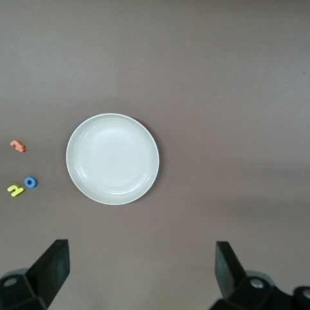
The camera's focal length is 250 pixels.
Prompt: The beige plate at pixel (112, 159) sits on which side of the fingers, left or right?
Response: left

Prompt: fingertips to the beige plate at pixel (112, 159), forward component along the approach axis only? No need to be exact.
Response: approximately 0.39 m

